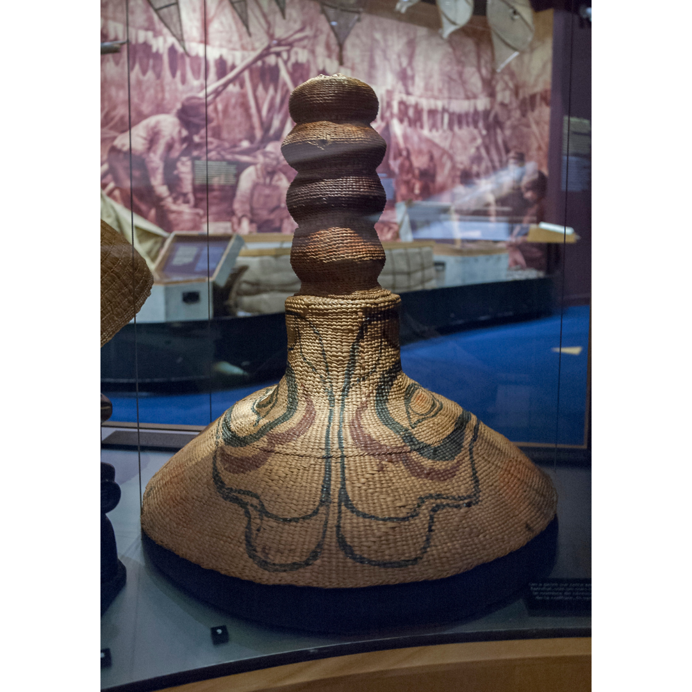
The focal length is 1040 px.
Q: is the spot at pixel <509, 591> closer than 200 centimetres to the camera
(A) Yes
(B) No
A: A
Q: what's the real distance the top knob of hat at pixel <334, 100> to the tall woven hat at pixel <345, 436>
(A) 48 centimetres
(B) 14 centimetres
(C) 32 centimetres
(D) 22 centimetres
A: C
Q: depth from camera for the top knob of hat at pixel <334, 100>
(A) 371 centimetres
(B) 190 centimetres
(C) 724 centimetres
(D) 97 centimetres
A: D
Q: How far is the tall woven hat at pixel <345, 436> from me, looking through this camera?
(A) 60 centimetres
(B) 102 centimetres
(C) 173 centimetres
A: B
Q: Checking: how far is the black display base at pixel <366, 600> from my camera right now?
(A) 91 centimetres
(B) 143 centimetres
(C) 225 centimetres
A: A
